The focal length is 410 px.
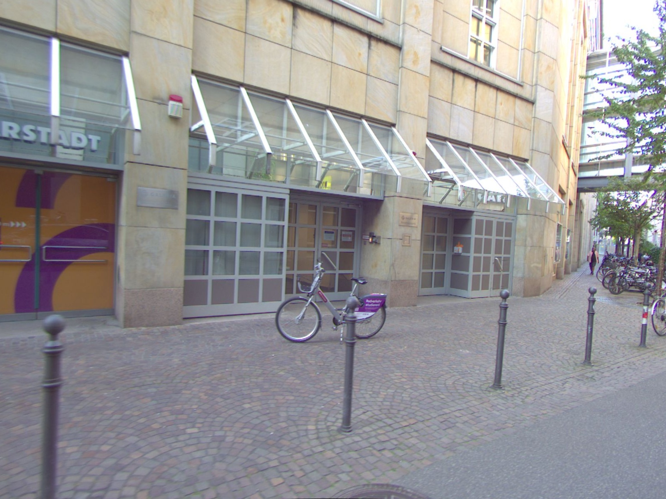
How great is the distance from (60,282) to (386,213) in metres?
6.18

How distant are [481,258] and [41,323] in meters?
10.2

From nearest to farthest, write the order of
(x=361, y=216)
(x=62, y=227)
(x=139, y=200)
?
(x=139, y=200) → (x=62, y=227) → (x=361, y=216)

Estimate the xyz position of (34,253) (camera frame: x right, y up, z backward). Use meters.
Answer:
(-4.55, -0.06, -6.30)

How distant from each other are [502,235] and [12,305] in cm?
1147

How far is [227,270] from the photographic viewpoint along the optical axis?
7470mm

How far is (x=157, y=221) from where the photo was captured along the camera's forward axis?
627cm

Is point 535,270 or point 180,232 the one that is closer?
point 180,232

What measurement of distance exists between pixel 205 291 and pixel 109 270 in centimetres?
155

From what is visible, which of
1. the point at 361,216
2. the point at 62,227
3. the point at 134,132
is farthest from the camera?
the point at 361,216

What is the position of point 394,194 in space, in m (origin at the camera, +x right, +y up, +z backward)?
(1.35, 1.16, -8.99)

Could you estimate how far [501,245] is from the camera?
12.1 metres

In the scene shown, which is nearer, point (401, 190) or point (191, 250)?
point (191, 250)

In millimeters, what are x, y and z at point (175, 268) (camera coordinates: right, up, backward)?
(-2482, -297, -6489)

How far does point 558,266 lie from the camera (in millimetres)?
19286

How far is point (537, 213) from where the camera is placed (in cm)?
1233

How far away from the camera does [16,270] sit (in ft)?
20.4

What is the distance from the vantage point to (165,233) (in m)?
6.34

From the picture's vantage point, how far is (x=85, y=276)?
6.72m

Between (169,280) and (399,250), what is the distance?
4924 mm

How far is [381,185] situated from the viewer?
9.19 metres

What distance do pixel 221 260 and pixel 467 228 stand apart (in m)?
6.84
